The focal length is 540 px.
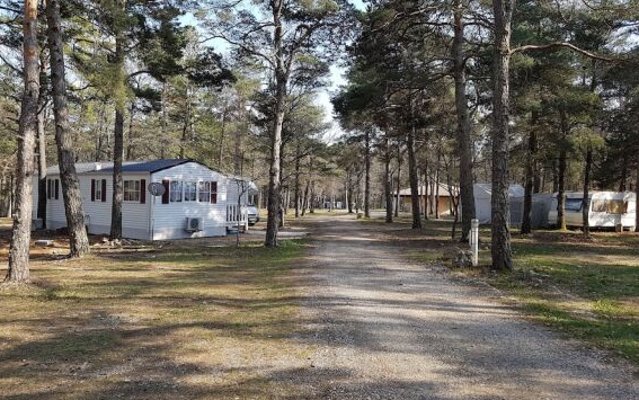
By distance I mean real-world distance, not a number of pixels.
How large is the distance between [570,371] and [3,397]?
4.78m

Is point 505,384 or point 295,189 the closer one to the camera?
point 505,384

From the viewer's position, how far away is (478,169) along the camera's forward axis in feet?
197

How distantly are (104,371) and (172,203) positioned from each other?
17.6m

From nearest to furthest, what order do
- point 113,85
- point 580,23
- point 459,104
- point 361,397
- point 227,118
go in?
point 361,397 → point 113,85 → point 580,23 → point 459,104 → point 227,118

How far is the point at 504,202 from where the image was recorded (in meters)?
11.3

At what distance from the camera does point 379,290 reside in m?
9.16

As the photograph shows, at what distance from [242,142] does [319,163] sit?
6.90 meters

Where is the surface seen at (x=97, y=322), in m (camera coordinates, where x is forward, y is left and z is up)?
(6.91, 2.85, -1.57)

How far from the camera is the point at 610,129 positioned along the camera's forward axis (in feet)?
86.0

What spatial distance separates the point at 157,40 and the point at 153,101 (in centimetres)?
422

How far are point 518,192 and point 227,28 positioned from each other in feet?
76.2

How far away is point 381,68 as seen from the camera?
18418 mm

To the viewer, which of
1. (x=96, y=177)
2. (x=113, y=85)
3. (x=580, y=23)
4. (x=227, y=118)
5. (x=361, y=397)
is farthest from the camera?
(x=227, y=118)

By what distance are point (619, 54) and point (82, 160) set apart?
148 feet

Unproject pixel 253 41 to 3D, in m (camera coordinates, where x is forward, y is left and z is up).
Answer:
(17.85, 2.21, 5.28)

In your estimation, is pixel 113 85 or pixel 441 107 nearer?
pixel 113 85

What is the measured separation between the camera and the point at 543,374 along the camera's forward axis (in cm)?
474

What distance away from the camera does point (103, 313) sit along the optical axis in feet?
24.5

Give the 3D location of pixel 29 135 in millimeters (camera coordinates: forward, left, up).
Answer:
(9256, 4989, 1107)

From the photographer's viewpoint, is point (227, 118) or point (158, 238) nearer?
point (158, 238)

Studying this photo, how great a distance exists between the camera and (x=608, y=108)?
27.4m

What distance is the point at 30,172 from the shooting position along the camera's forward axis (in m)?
9.31
